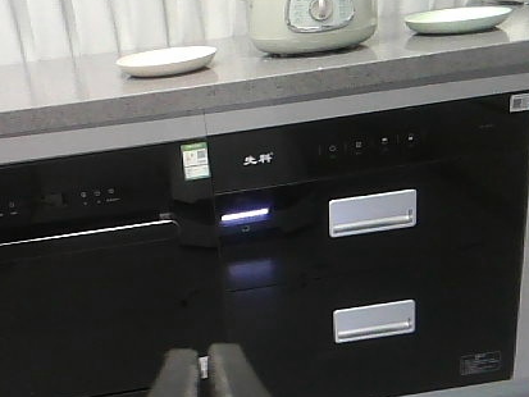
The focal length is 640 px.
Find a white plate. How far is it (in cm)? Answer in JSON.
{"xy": [162, 65], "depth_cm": 115.2}
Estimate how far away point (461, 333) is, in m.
1.321
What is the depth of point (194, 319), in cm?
124.9
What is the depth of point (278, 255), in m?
1.212
